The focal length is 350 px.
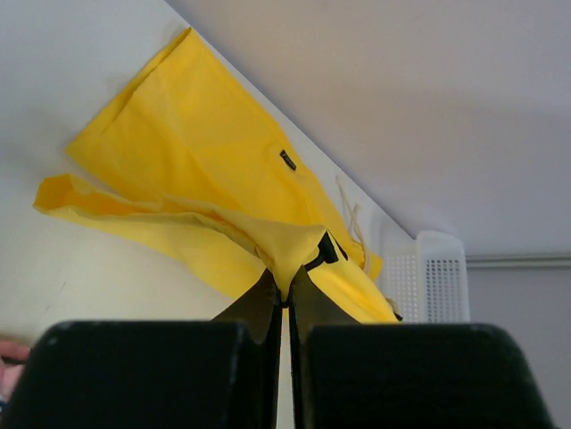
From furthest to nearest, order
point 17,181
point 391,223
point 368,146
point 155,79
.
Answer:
point 391,223 > point 368,146 > point 155,79 > point 17,181

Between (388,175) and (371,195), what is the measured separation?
0.091m

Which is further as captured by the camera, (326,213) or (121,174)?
(326,213)

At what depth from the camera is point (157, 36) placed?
17.84 inches

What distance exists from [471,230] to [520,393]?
863mm

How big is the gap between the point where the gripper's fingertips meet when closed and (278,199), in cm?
40.9

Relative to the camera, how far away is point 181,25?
18.92 inches

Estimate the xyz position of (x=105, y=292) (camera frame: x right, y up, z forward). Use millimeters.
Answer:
(-193, -84, 370)

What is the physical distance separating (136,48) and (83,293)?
29.8cm

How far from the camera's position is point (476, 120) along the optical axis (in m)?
0.506

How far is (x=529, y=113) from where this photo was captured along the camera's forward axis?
47.2 centimetres

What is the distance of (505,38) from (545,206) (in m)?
0.387

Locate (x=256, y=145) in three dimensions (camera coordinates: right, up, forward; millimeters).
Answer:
(-46, 108, 544)

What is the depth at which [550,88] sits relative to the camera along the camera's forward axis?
17.01 inches

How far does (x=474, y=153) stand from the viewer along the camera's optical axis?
569 mm

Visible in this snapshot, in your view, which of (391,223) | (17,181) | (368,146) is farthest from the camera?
(391,223)

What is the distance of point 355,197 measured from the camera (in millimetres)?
730

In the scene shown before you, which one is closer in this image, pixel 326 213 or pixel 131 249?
pixel 131 249

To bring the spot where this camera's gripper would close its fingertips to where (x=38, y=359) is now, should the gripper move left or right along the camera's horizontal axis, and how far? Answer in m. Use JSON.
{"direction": "left", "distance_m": 0.022}

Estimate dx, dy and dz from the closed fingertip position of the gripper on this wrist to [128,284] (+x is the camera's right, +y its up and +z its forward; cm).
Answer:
(-17.4, -6.1, 23.7)

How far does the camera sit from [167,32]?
0.464m

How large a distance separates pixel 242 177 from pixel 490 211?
52.1 cm

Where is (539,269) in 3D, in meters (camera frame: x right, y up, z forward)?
(0.599, -0.131, 0.809)

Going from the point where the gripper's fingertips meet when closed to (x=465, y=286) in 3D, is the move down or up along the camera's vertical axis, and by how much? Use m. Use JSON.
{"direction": "down", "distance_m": 0.157}

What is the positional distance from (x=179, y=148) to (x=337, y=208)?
0.343 meters

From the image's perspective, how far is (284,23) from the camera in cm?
45.7
